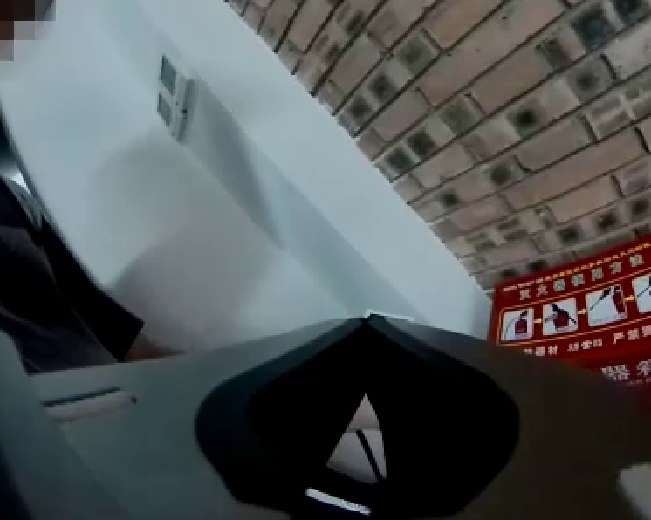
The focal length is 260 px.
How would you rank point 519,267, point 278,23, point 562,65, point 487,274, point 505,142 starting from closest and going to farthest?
point 562,65
point 505,142
point 278,23
point 519,267
point 487,274

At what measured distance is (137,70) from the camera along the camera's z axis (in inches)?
17.37

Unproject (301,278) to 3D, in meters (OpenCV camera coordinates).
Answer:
(-0.054, 0.041, 0.600)

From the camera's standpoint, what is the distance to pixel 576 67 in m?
0.184

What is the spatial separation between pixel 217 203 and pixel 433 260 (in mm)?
477

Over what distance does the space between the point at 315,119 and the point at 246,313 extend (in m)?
0.408

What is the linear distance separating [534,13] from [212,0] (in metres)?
0.624

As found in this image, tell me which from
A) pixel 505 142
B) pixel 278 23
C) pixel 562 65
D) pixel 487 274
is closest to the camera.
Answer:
pixel 562 65

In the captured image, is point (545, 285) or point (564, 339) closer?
point (564, 339)

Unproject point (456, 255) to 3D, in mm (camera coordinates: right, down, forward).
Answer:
(298, 0, 565)

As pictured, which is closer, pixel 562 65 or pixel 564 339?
pixel 562 65

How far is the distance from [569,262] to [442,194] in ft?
0.945

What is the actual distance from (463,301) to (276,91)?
23.62 inches

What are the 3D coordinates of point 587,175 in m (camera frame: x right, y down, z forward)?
(0.406, -0.108, 0.275)

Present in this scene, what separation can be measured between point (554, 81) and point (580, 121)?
7.3 cm

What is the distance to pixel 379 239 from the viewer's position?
483 mm

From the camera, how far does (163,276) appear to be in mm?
495

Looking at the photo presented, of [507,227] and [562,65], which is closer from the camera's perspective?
[562,65]

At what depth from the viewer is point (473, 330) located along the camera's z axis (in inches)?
22.17

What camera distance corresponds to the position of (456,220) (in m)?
0.492

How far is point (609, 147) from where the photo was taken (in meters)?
0.225

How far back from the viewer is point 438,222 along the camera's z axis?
1.716 ft

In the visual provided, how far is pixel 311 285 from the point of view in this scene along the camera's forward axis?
609mm
